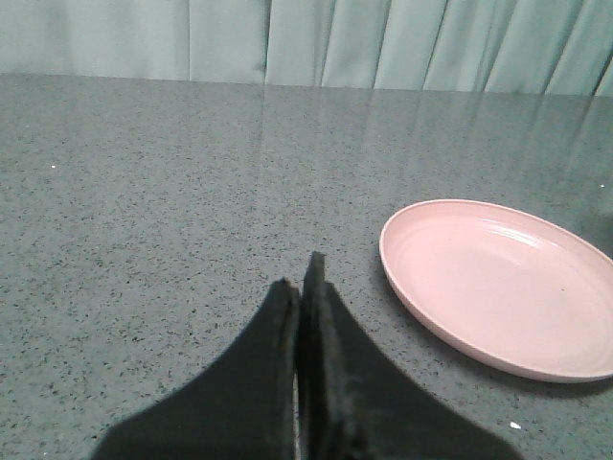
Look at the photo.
Q1. What distance is point <69, 159> from the camera at? Give it in meters. Tell me briefly.
A1. Roughly 0.474m.

Q2. Checking: how far is point <382, 101> from my camera right now? Give it in meters. Tell me briefly.
A2. Roughly 0.749m.

Q3. i need the depth for point <48, 106>
Give it in meters. Answer in a sentence.
A3. The depth is 0.578m.

Q4. What's the distance to point <317, 379> from the camera position? Give it in meters. Tell me briefly.
A4. Approximately 0.083m.

Q5. distance between point <158, 61> and point <226, 16>? Give it in meters. Tell me briefly.
A5. Straight line: 0.122m.

